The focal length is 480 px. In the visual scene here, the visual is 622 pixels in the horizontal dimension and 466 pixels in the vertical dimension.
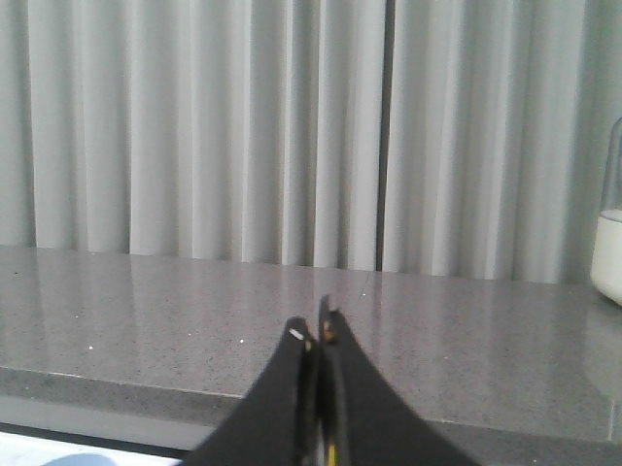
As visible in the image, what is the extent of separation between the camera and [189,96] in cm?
120.4

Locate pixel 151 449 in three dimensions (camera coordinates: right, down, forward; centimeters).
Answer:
(-19.9, 28.8, 61.2)

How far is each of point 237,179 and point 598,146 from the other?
826 mm

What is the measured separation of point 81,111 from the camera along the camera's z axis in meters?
1.287

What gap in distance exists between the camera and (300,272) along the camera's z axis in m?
1.131

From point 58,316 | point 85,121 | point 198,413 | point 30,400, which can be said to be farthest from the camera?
point 85,121

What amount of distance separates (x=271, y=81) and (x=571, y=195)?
28.75 inches

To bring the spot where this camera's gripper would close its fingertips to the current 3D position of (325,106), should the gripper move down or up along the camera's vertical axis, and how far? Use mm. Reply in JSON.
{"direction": "up", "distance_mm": 303}

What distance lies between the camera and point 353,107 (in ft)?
3.691

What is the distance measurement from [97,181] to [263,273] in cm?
54.4

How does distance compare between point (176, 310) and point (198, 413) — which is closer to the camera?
point (198, 413)

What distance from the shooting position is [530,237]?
3.618 ft

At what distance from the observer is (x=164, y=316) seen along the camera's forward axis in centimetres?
82.2

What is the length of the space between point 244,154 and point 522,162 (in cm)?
64.8

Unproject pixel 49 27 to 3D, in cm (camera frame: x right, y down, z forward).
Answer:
(-67.2, -50.5, 125.3)

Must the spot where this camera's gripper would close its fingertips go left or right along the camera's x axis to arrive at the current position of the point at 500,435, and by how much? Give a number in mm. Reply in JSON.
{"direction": "right", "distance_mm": 199}

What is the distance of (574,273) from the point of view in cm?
109.3

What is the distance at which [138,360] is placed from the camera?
0.652 meters

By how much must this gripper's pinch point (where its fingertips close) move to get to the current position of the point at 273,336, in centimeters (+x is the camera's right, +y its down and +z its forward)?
(-5.6, 14.6, 62.5)

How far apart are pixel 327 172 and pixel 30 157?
2.761ft

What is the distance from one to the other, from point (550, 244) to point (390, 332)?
0.527 meters

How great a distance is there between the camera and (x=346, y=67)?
1.117 metres

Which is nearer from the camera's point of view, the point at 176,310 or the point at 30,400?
the point at 30,400

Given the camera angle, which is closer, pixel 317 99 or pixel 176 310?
pixel 176 310

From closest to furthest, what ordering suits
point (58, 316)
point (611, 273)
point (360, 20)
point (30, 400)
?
point (30, 400) → point (58, 316) → point (611, 273) → point (360, 20)

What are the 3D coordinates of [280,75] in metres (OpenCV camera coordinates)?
(-0.067, -0.356, 1.163)

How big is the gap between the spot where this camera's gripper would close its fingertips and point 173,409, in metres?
0.532
